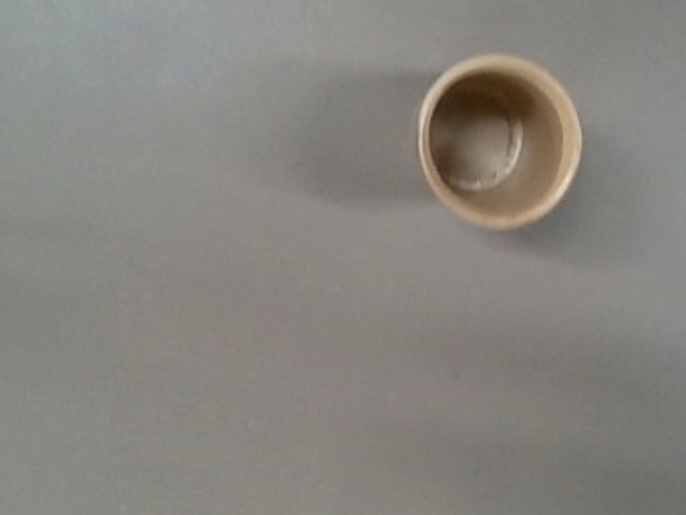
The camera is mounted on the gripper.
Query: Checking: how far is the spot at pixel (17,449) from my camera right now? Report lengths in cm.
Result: Roughly 56.3 centimeters.
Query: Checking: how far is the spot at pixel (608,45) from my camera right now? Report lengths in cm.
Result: Roughly 49.0 centimeters.
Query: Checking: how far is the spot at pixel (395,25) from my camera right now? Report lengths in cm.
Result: Roughly 49.6 centimeters.
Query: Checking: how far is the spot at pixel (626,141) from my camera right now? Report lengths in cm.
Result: Roughly 50.0 centimeters.
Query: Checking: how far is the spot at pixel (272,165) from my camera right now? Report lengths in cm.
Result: Roughly 51.6 centimeters.
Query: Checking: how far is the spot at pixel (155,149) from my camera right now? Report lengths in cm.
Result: Roughly 51.9 centimeters.
